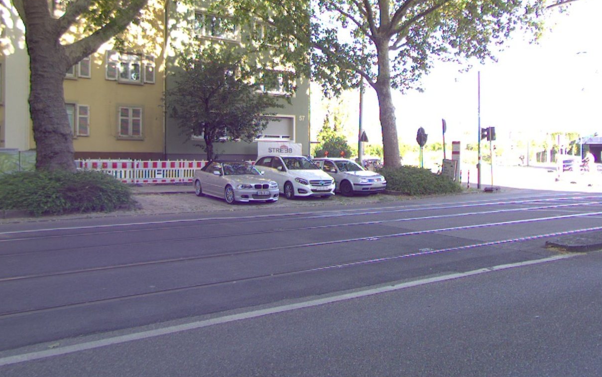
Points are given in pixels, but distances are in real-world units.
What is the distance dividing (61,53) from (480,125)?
62.5ft

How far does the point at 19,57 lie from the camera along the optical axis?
23.1m

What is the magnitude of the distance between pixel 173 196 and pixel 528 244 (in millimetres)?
11657

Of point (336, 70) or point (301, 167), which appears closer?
point (301, 167)

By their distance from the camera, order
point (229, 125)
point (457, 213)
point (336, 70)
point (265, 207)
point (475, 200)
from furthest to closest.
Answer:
point (229, 125)
point (336, 70)
point (475, 200)
point (265, 207)
point (457, 213)

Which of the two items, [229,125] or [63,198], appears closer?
[63,198]

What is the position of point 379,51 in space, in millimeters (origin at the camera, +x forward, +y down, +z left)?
(22803, -6206, -3666)

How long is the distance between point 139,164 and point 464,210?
13.8 meters

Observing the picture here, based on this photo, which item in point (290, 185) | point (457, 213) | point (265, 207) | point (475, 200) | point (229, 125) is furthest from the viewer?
point (229, 125)

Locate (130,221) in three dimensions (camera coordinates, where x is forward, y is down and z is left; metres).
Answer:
(10.02, 0.64, 3.49)

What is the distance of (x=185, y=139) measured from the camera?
2805 centimetres

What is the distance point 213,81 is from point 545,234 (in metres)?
19.4

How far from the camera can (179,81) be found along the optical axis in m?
24.6

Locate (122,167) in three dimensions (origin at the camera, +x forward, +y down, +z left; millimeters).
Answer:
(20538, -875, 7572)

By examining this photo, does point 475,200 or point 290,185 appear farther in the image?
point 290,185

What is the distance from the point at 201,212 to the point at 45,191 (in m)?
4.24

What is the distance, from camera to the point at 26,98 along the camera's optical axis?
1365cm

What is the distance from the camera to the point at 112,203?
44.1ft

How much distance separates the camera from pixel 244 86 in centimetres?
2467

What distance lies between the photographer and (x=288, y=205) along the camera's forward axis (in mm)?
14470

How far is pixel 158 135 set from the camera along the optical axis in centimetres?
2751

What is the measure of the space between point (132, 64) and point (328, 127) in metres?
38.9

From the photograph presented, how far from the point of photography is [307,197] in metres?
17.5
